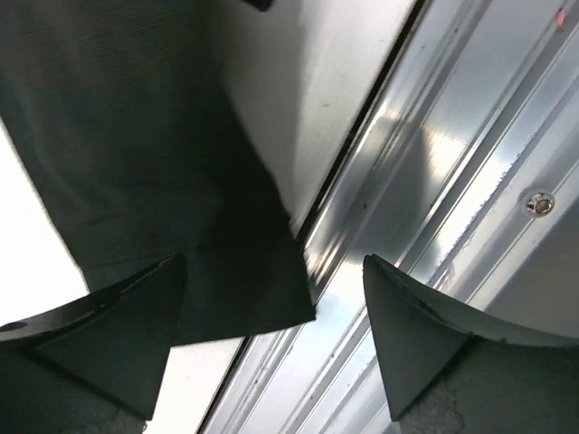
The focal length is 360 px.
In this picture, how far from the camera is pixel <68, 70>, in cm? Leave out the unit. 14.3
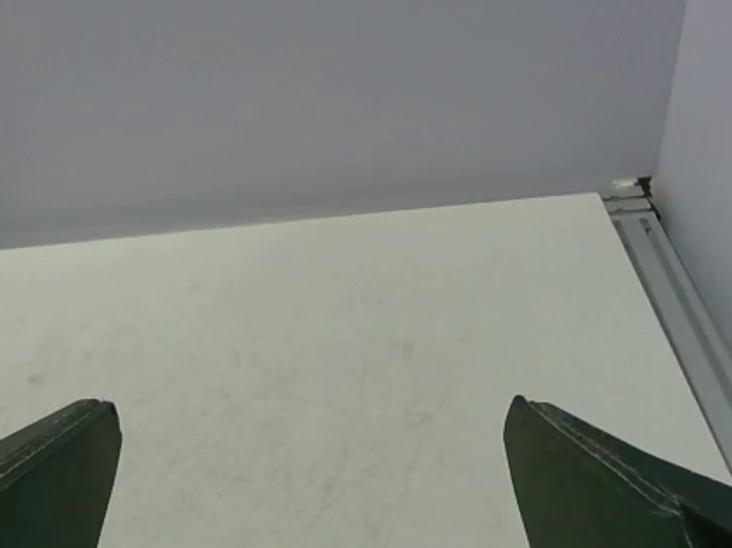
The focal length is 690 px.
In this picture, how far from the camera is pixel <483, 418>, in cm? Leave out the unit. 57.7
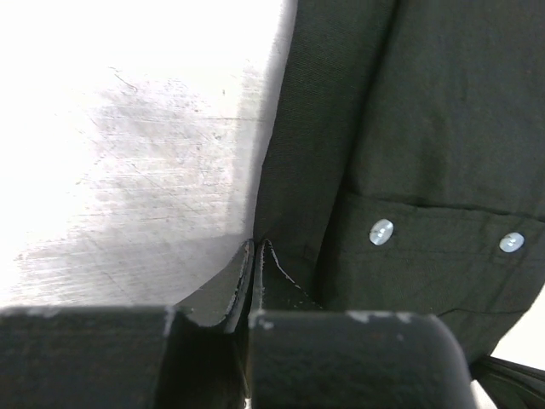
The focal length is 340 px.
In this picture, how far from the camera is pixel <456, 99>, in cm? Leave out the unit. 13.8
